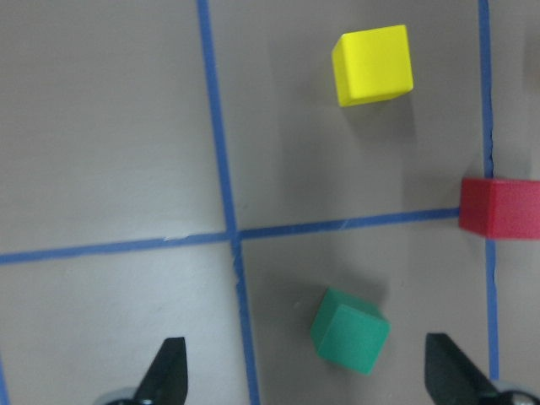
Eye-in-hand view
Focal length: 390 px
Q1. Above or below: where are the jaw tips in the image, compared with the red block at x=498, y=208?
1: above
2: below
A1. 2

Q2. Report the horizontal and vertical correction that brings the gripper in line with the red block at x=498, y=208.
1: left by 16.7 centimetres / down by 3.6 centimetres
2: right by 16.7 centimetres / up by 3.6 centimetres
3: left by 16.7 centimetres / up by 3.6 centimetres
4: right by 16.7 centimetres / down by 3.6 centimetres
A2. 2

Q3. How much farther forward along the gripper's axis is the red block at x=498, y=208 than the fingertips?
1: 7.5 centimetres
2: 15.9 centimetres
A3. 2

